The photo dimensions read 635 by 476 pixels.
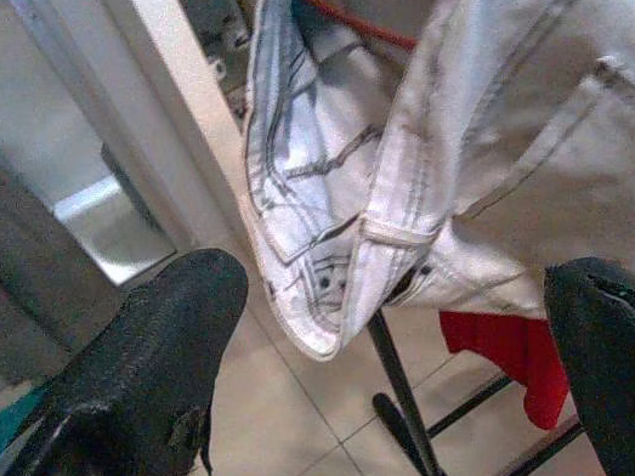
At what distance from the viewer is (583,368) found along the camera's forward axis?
0.084 m

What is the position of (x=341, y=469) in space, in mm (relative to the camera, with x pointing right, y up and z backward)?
(43, -402, -854)

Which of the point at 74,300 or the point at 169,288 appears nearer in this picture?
the point at 169,288

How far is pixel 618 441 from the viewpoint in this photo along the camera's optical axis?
73mm

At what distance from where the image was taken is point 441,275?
0.286 metres

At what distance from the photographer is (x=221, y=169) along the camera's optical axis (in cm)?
82.7

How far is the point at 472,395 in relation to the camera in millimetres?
862

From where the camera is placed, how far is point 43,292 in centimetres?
99.7

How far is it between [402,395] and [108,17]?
831 mm

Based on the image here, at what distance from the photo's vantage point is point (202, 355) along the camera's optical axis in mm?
79

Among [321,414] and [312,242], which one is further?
[321,414]

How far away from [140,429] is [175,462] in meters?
0.013

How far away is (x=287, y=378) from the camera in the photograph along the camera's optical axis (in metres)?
1.007

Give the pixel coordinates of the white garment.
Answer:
[465, 154]

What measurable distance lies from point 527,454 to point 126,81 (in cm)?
98.8

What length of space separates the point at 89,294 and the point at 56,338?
0.369 feet

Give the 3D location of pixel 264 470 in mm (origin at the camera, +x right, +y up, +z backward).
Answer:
(-96, -420, -896)

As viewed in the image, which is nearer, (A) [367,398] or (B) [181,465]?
(B) [181,465]
